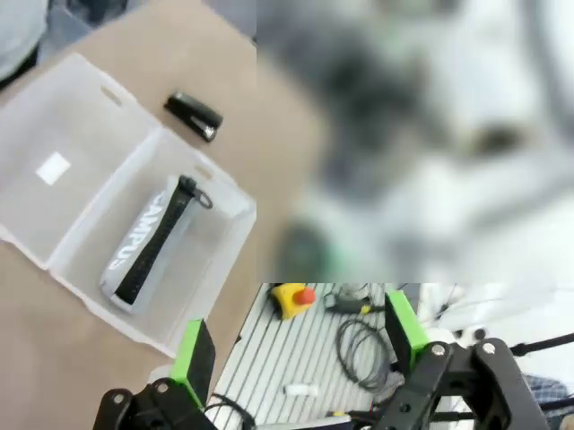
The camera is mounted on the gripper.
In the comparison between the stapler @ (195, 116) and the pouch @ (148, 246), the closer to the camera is the pouch.
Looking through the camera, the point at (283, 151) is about 0.753m away.
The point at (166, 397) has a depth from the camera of 0.087m.
